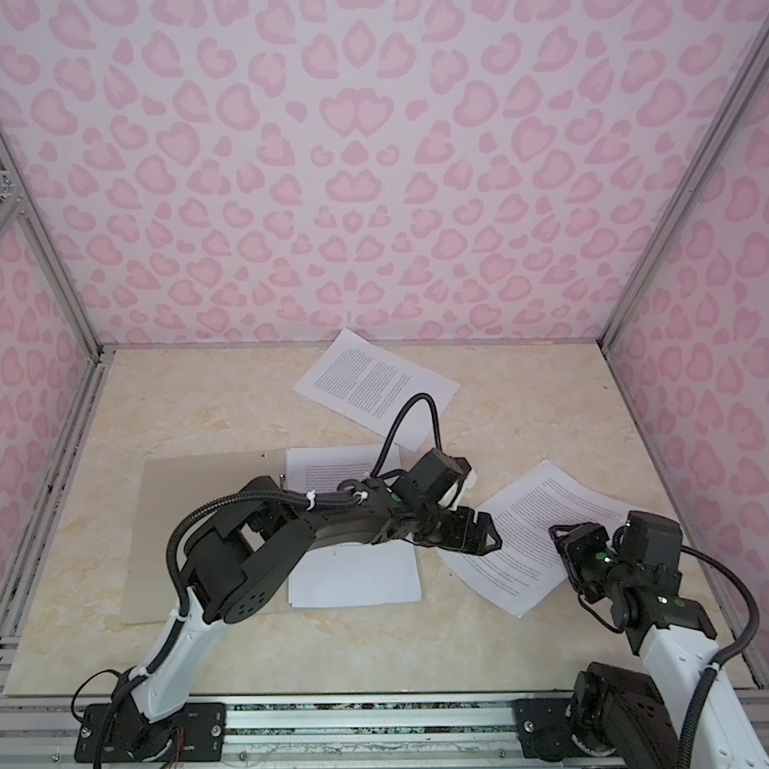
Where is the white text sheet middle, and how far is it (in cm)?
(346, 378), 117.1 cm
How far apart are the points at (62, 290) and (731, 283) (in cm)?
124.4
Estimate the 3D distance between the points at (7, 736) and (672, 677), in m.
0.853
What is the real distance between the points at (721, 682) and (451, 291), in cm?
82.5
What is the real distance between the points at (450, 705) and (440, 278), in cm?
78.4
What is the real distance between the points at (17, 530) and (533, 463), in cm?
97.5
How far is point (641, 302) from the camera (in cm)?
113.7
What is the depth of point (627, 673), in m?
0.675
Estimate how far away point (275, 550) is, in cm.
53.2
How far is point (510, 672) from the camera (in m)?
0.809
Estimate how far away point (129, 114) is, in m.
0.889
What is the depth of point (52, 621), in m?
0.855
